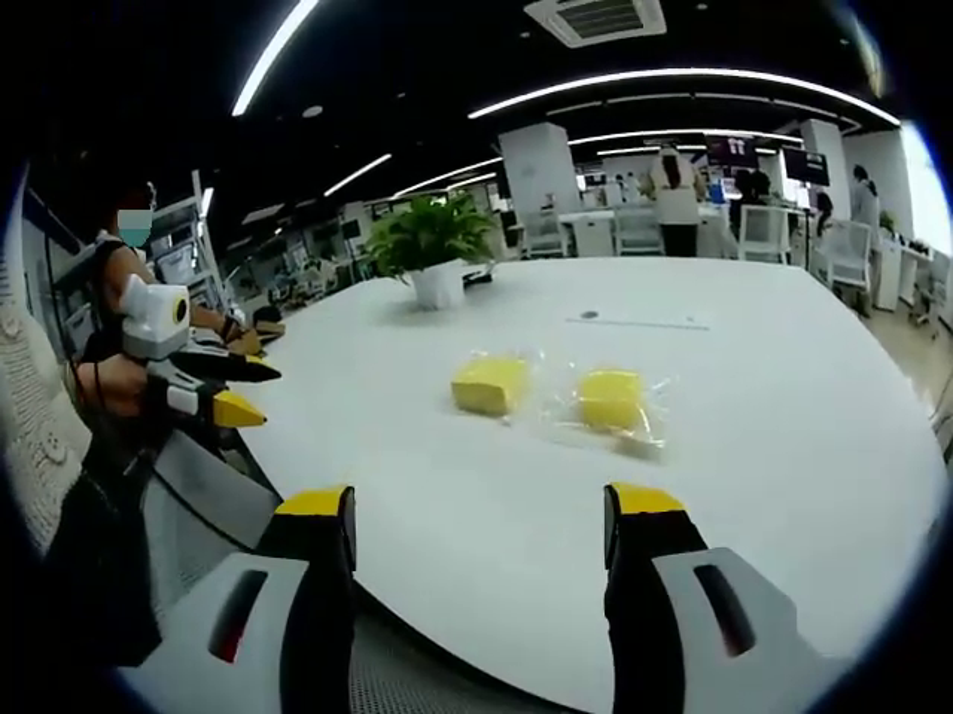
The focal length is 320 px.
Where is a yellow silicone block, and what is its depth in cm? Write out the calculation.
Position in the image: (487, 386)
Edge pixels: (451, 386), (526, 386)
Size in pixels = 526 - 451 = 75 px
Physical size ≈ 10.0 cm
Distance = focal length * physical size / size in pixels = 320 * 10.0 / 75 = 42.7 cm
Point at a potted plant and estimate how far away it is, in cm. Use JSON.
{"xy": [422, 244], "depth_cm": 77.7}
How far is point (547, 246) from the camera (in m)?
3.350
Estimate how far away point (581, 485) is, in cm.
26.8
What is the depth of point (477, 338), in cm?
65.1
